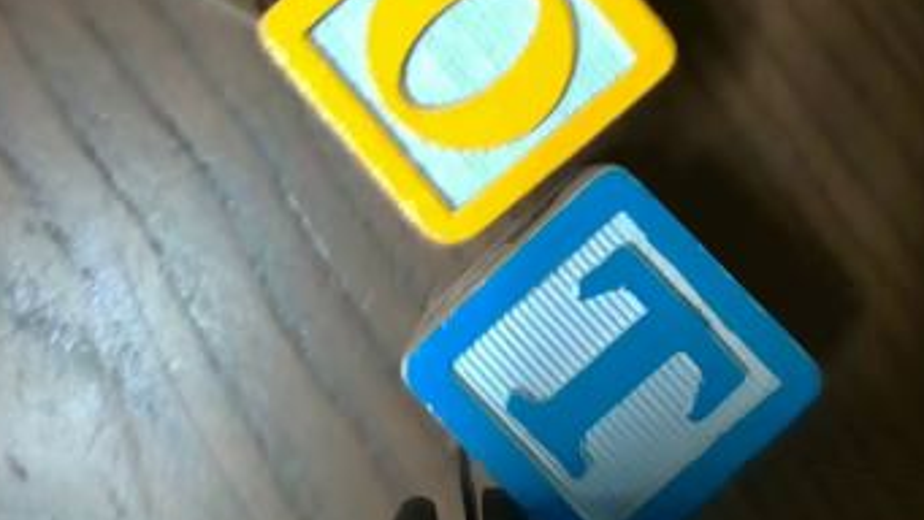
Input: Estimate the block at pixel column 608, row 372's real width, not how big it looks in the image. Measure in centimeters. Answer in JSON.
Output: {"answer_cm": 3.2}
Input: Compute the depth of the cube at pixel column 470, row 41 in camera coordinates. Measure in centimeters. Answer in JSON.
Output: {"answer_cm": 8.3}
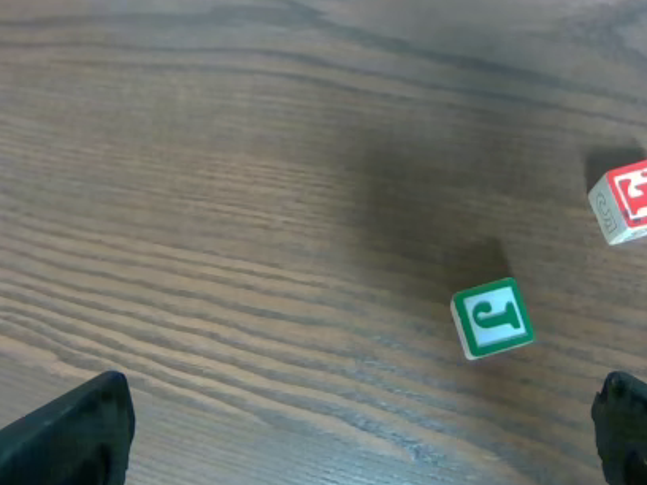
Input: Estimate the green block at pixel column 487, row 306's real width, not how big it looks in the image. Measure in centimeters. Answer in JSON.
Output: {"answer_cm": 3.2}
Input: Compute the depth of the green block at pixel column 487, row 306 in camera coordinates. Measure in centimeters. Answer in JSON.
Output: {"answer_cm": 23.4}
